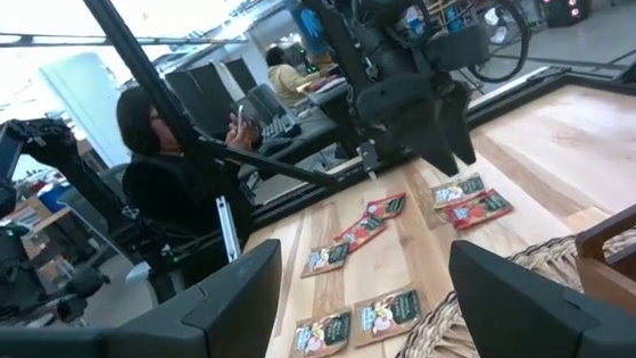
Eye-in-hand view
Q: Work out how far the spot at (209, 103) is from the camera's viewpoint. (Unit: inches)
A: I'd estimate 185.6 inches.
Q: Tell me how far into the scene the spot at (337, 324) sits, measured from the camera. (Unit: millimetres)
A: Its depth is about 421 millimetres.
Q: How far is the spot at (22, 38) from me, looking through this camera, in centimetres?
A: 341.9 centimetres or so.
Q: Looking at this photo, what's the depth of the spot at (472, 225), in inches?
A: Depth: 18.1 inches.
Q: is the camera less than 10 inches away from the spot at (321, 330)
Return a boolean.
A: False
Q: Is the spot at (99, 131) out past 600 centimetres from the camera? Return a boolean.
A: False
